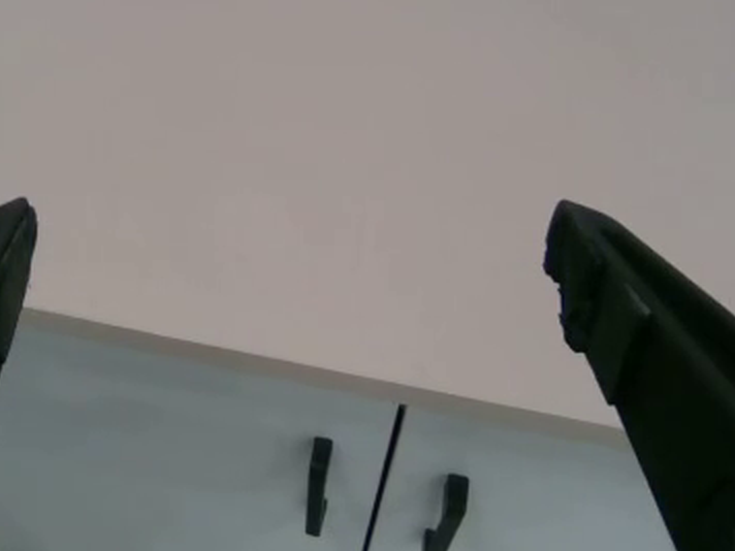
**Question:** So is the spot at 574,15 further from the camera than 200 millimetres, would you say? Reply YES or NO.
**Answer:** YES

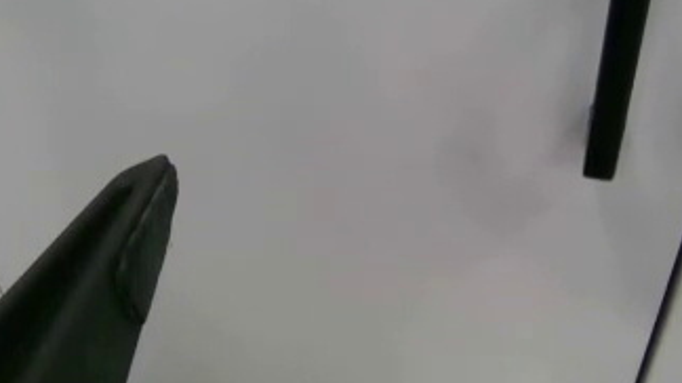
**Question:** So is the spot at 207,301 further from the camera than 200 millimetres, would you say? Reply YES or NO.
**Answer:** YES

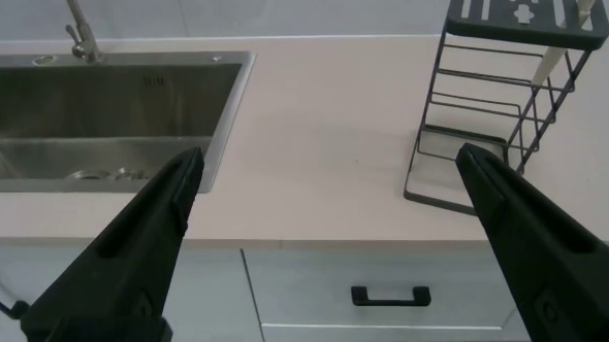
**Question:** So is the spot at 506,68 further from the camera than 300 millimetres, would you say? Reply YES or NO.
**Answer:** YES

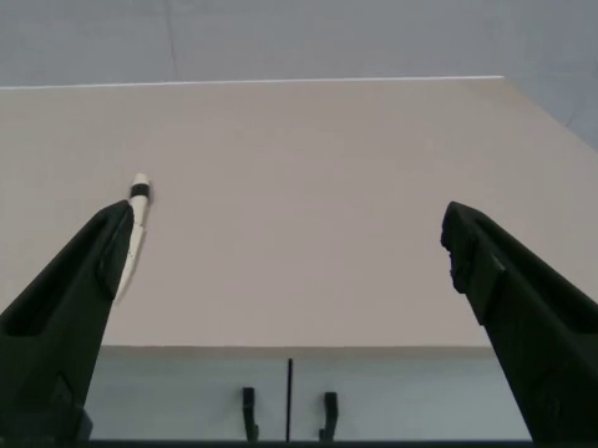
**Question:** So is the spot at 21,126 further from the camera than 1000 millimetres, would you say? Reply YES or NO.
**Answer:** NO

